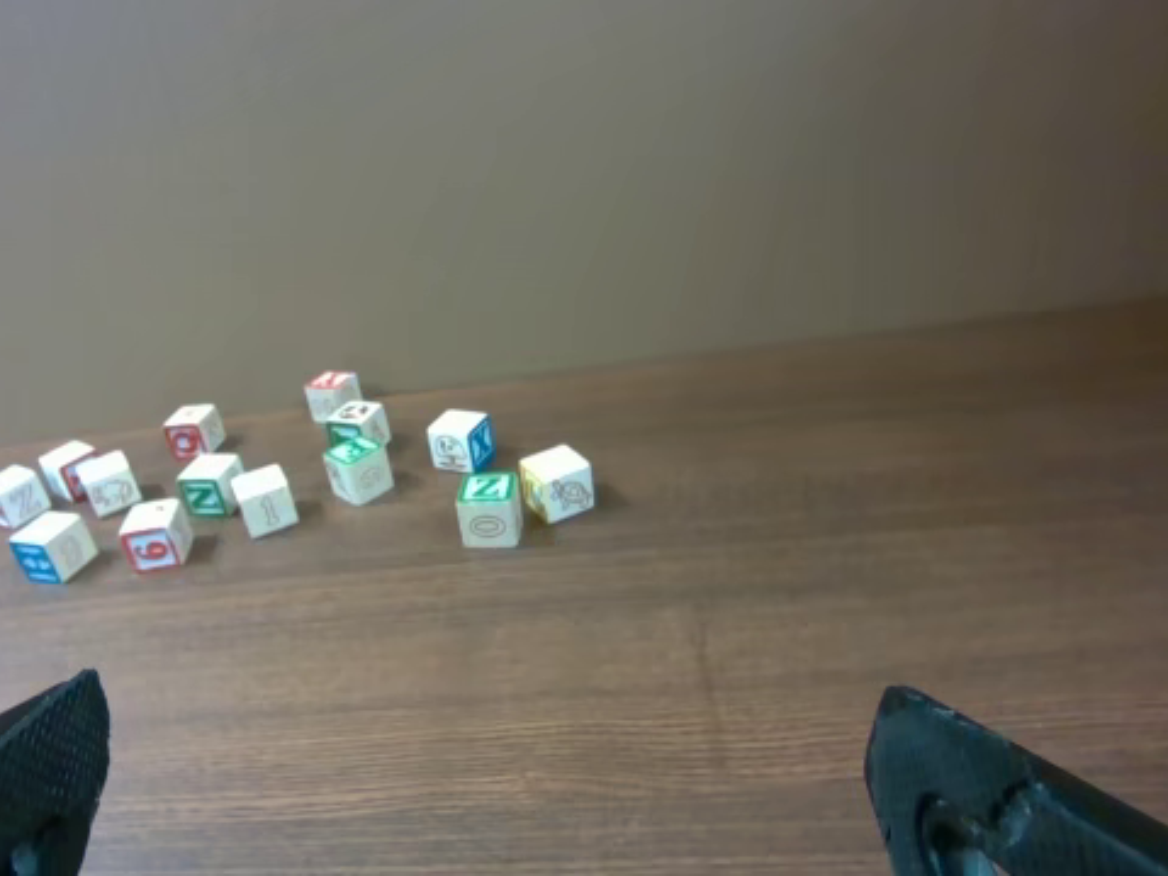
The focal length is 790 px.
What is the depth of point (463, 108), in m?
0.540
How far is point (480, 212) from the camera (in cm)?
57.4
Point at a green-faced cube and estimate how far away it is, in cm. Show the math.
Pixel: (487, 490)
Edges: (489, 473), (489, 546)
Span in the image = 546 − 473 = 73 px
True span ≈ 4.0 cm
Depth = focal length × true span / span in the image = 790 × 4.0 / 73 = 43.3 cm
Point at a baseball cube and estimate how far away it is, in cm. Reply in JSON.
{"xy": [13, 495], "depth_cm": 53.0}
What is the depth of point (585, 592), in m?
0.390
